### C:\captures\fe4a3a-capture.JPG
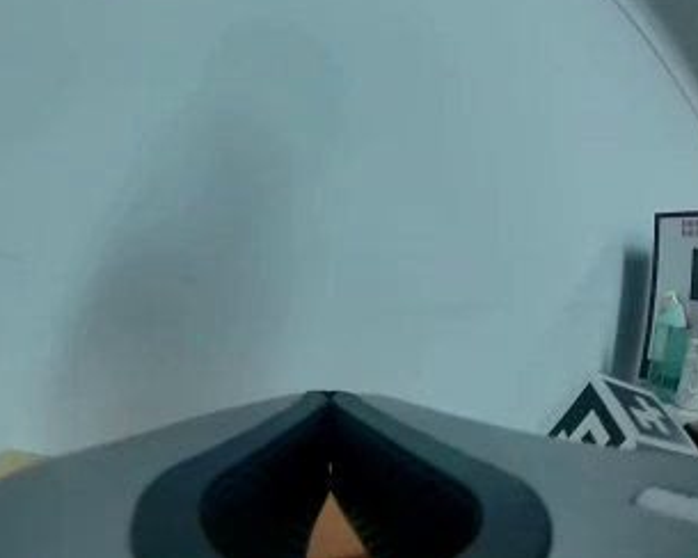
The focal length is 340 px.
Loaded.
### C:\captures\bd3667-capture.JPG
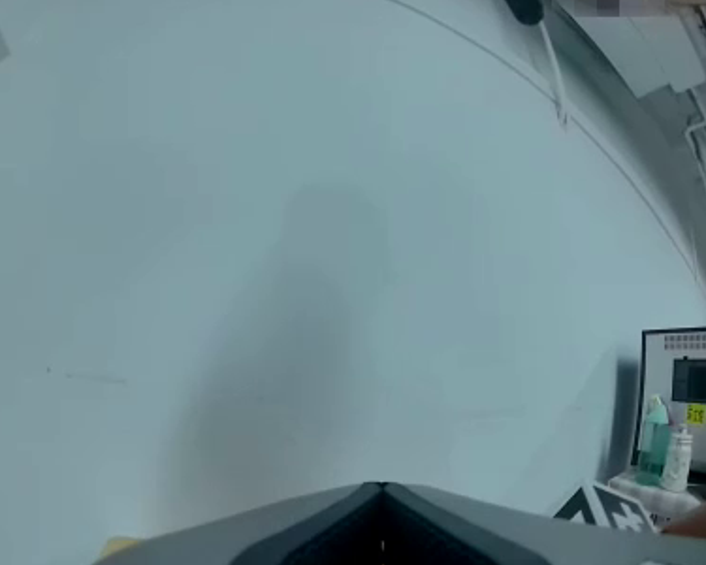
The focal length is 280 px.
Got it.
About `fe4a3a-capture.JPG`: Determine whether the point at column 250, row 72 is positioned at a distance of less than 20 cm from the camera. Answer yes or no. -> no
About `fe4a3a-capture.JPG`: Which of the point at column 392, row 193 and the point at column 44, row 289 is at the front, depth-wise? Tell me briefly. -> The point at column 44, row 289, I think.
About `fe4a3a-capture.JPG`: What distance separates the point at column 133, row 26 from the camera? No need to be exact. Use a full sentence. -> The camera is 31 cm from the point at column 133, row 26.
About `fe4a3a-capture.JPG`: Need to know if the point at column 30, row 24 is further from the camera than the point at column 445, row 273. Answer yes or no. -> no
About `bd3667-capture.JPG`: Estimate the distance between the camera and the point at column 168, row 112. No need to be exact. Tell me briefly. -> It's roughly 45 cm from the lens.
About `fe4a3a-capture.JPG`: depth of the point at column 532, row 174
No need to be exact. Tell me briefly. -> 66 cm from the camera.
